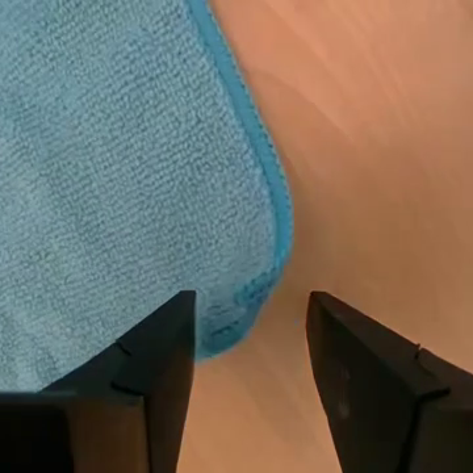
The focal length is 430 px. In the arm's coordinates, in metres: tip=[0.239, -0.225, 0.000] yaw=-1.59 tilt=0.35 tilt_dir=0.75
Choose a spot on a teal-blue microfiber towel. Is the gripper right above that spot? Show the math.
Teal-blue microfiber towel: pixel (40, 183)
Going straight down, the gripper lands at: (254, 312)
Gap right in the picture ≈ -0.063 m
Gap up in the picture ≈ 0.035 m
Picture right, in the arm's axes = (cos(yaw), sin(yaw)) = (cos(-1.59), sin(-1.59)) = (-0.019, -1.000)
Picture up, in the arm's axes = (-sin(yaw), cos(yaw)) = (1.000, -0.019)
Move = gap right × picture right + gap up × picture up = -0.063 × (-0.019, -1.000) + 0.035 × (1.000, -0.019) = (0.036, 0.062) m
New position = tip + move = (0.239, -0.225) + (0.036, 0.062) = (0.275, -0.163) m
Length of the move = √(0.036² + 0.062²) = 0.072 m
Lined up (within 0.02 m)? 0.072 ≥ 0.02, so no
